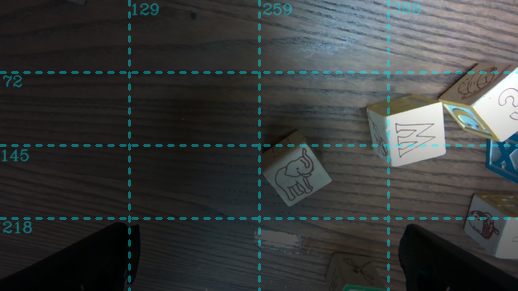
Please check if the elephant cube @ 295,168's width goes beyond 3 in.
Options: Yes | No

No

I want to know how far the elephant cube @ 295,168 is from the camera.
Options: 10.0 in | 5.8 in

5.8 in

